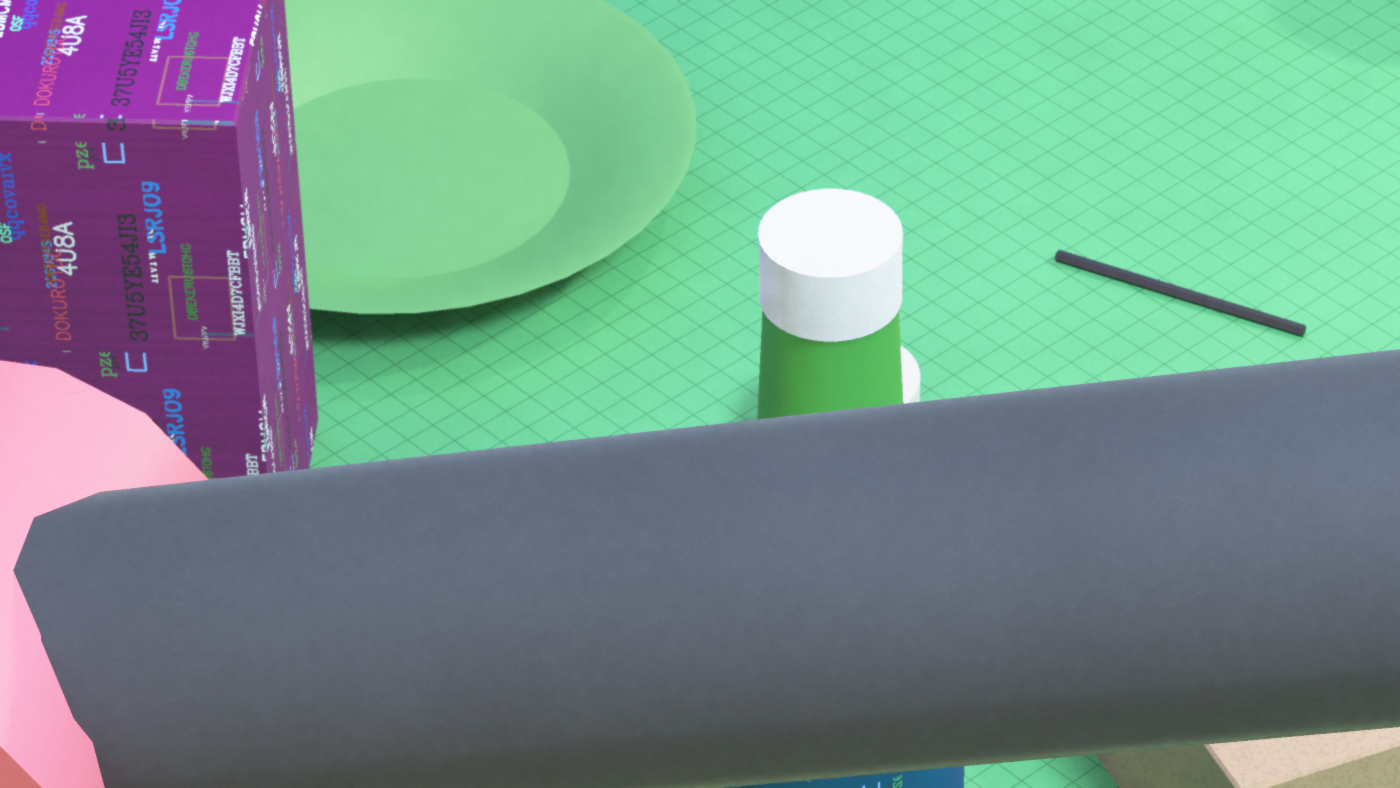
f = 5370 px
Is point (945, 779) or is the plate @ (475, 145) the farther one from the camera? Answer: the plate @ (475, 145)
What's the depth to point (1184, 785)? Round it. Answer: 128 cm
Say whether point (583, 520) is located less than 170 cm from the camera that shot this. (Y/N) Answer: Y
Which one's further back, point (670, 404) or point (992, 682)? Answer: point (670, 404)
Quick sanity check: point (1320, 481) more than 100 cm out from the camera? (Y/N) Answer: N
